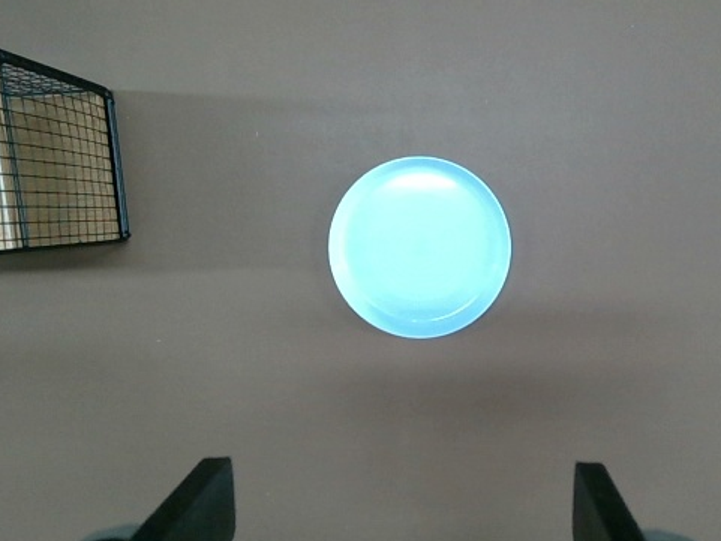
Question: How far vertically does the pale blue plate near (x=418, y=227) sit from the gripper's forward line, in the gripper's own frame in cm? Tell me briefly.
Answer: 4.9 cm up.

